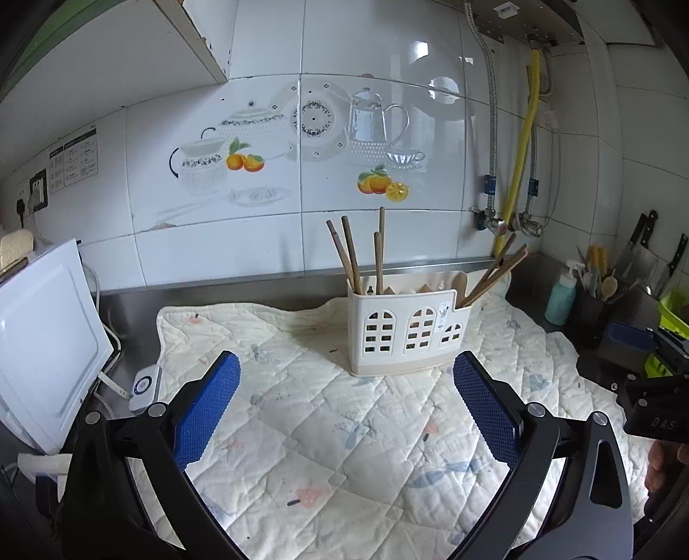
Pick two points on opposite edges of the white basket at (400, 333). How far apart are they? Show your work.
Real size ≈ 15.5 cm
Edge pixels: (405, 274), (412, 371)
Size in pixels = sqrt((412 - 405)^2 + (371 - 274)^2) = 97 px
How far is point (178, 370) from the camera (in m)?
0.37
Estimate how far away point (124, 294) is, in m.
0.40
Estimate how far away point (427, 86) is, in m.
0.40
